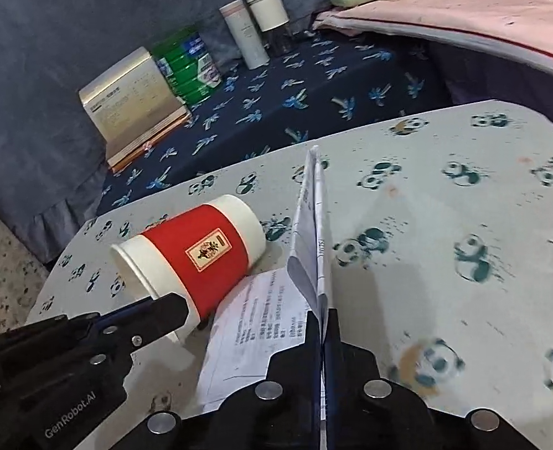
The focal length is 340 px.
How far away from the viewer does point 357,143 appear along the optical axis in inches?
12.06

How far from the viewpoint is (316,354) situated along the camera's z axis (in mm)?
94

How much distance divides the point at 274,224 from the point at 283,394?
0.200 m

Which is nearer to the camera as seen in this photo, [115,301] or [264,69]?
[115,301]

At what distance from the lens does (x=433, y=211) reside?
0.683 feet

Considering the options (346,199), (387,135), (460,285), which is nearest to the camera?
(460,285)

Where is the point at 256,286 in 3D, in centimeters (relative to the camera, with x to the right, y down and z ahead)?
(-1.3, 3.7, 20.7)

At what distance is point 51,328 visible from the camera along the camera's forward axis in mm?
146

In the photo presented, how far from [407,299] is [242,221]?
10.8 centimetres

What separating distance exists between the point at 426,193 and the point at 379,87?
0.437 metres

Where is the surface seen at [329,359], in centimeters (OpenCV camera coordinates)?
(1.4, 3.8, 9.1)

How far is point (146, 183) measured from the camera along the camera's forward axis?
56.0 cm

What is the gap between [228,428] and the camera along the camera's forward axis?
0.065 metres

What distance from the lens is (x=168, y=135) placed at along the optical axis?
27.48 inches

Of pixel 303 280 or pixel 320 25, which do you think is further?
pixel 320 25

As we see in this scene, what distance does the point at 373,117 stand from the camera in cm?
61.1

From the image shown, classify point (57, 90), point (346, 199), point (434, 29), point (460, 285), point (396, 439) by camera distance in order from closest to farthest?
point (396, 439)
point (460, 285)
point (346, 199)
point (434, 29)
point (57, 90)

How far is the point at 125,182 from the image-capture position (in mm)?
623

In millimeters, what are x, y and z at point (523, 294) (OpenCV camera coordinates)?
(126, 35, 140)

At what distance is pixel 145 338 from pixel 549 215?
23.6 cm

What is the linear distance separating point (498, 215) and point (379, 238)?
79 millimetres

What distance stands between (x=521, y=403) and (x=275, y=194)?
24.5 cm
